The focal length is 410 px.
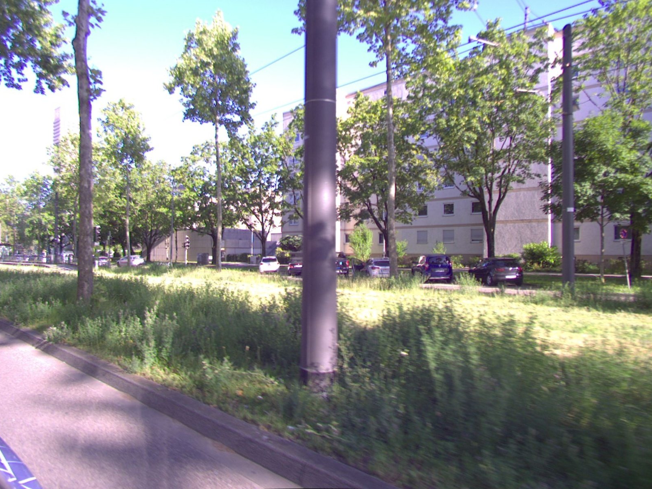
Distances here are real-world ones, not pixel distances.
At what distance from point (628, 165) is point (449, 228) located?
23647mm

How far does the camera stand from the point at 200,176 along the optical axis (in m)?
47.0

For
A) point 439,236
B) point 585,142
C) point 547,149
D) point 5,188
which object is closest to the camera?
point 585,142

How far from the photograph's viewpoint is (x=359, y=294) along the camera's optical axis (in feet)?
45.6

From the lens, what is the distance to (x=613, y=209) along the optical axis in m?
19.0

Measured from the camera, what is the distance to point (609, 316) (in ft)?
29.8

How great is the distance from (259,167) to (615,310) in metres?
35.3

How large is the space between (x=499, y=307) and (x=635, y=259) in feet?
82.3

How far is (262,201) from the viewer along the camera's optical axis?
4079 centimetres

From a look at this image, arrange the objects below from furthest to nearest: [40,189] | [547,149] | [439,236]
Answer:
[40,189]
[439,236]
[547,149]

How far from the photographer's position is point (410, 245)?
146 feet

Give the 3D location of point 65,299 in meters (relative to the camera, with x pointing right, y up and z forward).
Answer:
(-5.52, -1.12, 8.47)

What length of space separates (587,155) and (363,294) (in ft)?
46.8

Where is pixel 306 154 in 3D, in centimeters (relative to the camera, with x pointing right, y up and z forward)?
(-18, 80, 372)

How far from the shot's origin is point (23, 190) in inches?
1869

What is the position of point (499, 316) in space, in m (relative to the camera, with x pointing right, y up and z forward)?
(3.64, -1.48, 8.63)

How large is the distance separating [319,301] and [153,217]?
50.0 m

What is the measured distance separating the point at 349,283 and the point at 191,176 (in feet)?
141

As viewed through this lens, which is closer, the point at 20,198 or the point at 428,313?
the point at 428,313

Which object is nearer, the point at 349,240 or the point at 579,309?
the point at 579,309

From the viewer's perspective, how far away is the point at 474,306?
462 centimetres

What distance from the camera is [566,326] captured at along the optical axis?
24.7ft

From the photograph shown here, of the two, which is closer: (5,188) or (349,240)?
(349,240)
